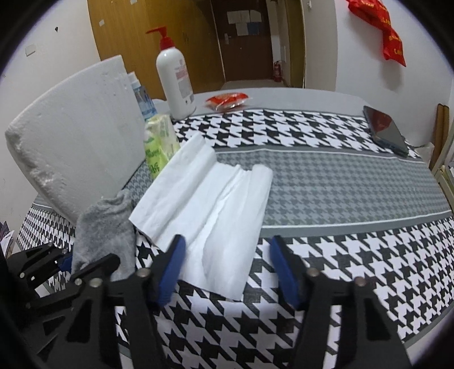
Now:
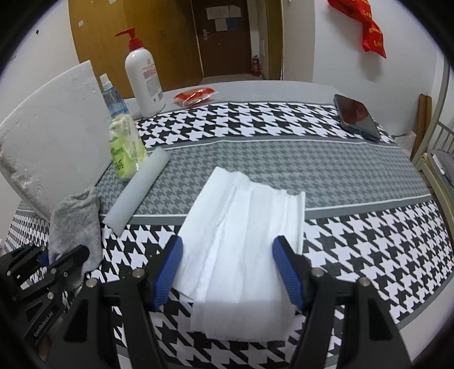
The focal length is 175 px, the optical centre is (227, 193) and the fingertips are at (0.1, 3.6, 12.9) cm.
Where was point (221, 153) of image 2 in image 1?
[263, 162]
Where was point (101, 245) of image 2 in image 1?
[134, 255]
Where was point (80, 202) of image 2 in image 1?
[114, 207]
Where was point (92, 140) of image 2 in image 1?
[123, 139]
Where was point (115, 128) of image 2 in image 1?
[152, 128]
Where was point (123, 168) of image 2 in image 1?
[158, 171]
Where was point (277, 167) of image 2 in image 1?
[318, 180]
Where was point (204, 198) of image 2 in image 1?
[241, 208]
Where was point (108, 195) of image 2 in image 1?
[139, 199]
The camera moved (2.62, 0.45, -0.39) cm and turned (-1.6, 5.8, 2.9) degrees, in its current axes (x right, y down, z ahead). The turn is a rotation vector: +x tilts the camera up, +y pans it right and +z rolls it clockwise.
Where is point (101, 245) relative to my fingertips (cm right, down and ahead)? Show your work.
Same point in image 1: (134, 255)
Lens distortion: too large to triangulate
Depth ≈ 13.7 cm
Right of the camera ≈ -12.8 cm
Down from the camera ≈ 5.3 cm
From the fingertips = (right, down, depth) - fingertips = (-12.8, 5.3, 13.7) - (0.1, 3.6, 12.9) = (-12.9, 1.7, 0.8) cm
Between the fingers? no
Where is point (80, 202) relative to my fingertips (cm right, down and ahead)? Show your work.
Same point in image 1: (114, 207)
Lens distortion: too large to triangulate
Depth ≈ 13.5 cm
Right of the camera ≈ -15.5 cm
Down from the camera ≈ 1.0 cm
From the fingertips = (right, down, depth) - fingertips = (-15.5, 1.0, 13.5) - (0.1, 3.6, 12.9) = (-15.6, -2.6, 0.6) cm
Between the fingers? no
